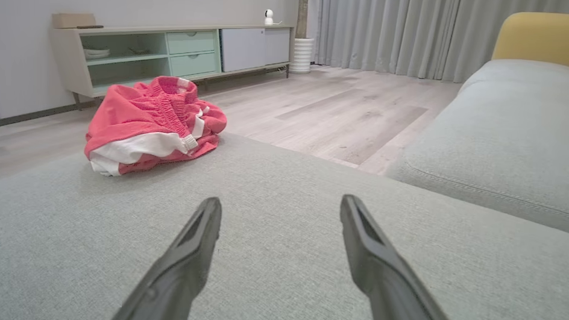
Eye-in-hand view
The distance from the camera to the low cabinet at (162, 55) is 204.7 centimetres.
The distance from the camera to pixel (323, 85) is 291.2 centimetres.
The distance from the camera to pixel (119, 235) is 28.0 centimetres.
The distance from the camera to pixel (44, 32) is 176.4 centimetres.
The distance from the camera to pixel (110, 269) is 24.1 centimetres.
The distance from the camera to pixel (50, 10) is 176.4 centimetres.
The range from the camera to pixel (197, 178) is 38.5 centimetres.
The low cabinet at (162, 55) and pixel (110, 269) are 209.3 centimetres apart.
